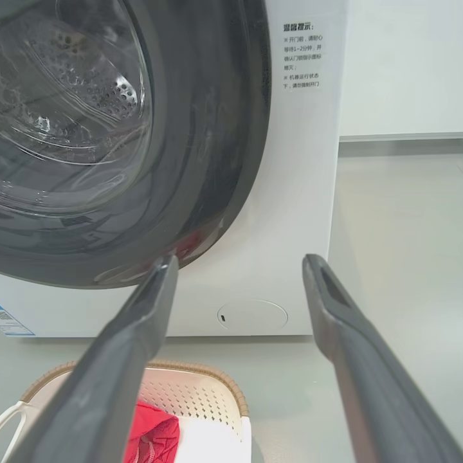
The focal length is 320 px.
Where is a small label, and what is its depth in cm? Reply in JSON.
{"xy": [303, 39], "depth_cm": 24.6}
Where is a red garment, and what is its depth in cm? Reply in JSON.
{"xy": [155, 428], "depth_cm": 42.9}
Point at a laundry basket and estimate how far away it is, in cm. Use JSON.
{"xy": [189, 390], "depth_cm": 43.1}
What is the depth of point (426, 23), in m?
0.697
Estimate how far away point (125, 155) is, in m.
0.338
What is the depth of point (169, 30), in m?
0.234
